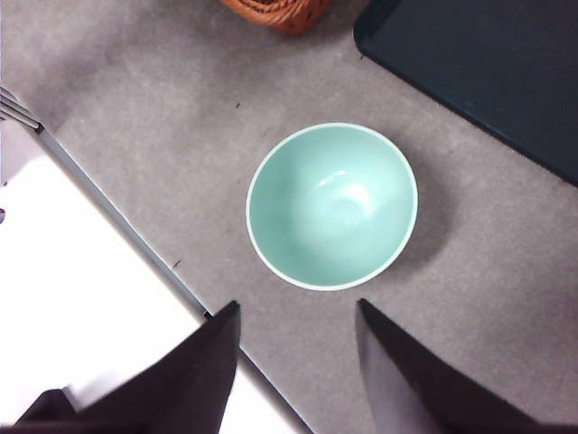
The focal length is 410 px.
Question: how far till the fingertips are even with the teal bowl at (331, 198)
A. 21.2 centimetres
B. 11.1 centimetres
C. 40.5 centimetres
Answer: A

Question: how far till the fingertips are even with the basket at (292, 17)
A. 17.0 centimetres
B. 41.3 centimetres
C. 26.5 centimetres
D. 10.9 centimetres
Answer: C

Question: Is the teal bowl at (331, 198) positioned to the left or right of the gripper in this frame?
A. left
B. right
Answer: B

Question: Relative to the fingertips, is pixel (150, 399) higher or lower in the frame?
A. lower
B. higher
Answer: A

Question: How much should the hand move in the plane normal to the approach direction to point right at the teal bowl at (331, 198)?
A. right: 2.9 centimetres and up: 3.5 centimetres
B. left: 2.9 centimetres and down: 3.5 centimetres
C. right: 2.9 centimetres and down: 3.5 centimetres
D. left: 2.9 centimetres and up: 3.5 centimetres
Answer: C

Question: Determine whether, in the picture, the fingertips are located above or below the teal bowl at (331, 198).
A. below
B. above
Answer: A

